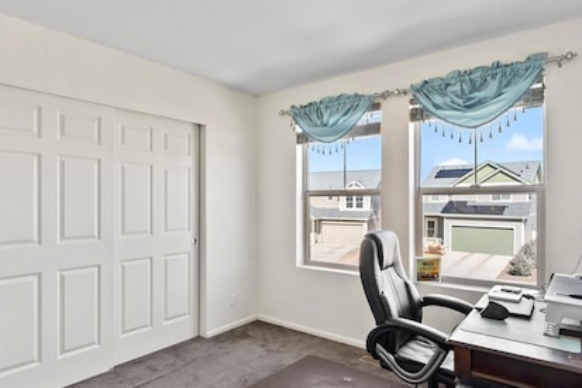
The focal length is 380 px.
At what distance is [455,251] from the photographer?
3.00 meters

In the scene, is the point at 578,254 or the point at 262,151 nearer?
the point at 578,254

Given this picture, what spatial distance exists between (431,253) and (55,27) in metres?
3.12

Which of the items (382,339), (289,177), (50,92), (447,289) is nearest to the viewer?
(382,339)

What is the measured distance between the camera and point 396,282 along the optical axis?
228cm

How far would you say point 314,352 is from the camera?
3184mm

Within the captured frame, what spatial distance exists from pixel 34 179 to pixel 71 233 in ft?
1.41

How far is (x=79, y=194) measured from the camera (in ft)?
8.52

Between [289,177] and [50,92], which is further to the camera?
[289,177]

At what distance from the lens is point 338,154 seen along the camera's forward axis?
360 centimetres

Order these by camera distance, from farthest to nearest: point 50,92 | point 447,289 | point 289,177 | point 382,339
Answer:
point 289,177
point 447,289
point 50,92
point 382,339

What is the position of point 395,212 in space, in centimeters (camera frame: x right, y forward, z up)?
(84, 317, -15)

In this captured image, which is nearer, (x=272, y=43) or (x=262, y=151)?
(x=272, y=43)

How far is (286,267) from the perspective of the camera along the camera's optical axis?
3.81m

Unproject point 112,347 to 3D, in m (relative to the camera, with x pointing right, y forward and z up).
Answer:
(-1.35, 2.77, -1.16)

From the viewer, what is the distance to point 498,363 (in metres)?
1.45

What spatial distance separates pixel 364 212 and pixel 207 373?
1832 millimetres

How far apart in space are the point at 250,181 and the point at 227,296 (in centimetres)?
119

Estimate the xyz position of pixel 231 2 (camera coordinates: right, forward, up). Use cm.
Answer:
(-34, 214, 107)

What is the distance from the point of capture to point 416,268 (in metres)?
3.06

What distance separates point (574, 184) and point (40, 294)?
348 centimetres

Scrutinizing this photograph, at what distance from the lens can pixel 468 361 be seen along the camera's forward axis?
1.49 metres

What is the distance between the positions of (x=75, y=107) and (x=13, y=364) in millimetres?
1715
